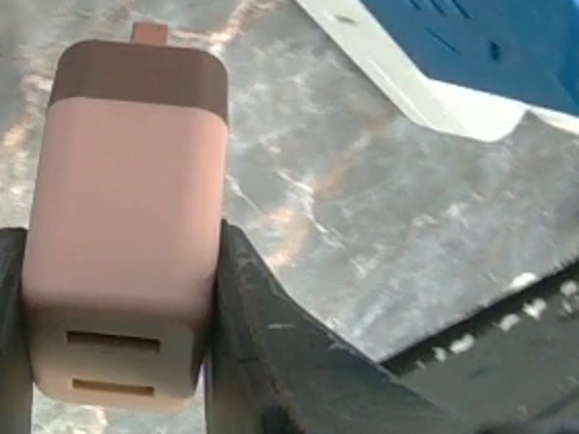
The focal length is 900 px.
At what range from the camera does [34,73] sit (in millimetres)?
186

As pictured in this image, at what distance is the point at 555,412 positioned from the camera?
342 mm

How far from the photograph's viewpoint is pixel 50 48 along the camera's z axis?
186 millimetres

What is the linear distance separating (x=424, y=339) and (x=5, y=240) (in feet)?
0.601

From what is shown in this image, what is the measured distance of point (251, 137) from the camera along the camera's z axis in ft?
0.743

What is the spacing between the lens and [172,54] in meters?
0.130

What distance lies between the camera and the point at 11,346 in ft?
0.334

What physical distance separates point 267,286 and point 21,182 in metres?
0.093

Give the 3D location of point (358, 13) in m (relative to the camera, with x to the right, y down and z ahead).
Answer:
(0.015, -0.046, 0.204)

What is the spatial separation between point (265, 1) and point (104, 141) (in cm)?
10.6

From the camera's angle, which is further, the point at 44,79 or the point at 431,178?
the point at 431,178

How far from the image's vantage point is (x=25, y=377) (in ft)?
0.333

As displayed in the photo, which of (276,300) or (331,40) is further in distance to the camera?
(331,40)

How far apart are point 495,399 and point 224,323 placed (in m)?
0.229

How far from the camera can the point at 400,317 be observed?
0.279 m

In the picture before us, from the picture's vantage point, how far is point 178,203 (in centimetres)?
11.9

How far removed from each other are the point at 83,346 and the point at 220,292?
2.0cm

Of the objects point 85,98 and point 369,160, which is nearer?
point 85,98

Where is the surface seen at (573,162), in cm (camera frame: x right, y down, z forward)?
(9.0, -1.9, 30.8)

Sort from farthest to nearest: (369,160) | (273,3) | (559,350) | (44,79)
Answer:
(559,350)
(369,160)
(273,3)
(44,79)

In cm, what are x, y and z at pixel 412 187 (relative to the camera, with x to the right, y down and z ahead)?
(3.4, -0.9, 26.6)

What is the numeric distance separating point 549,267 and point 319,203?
0.105m

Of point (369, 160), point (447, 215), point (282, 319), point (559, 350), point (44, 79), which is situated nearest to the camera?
point (282, 319)
